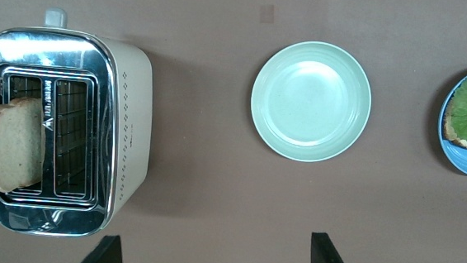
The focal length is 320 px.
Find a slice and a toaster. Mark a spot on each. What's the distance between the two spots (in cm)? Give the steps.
Slice: at (9, 137), depth ≈ 34.7 cm
Toaster: at (90, 79), depth ≈ 35.9 cm
Offset across the image ≈ 10.6 cm
Depth offset = 35.9 − 34.7 = 1.2 cm
Distance = √(offset across the image² + depth offset²) = √(10.6² + 1.2²) = 10.7 cm
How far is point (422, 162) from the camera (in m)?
0.570
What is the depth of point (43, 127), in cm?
36.6
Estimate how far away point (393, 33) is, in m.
0.535
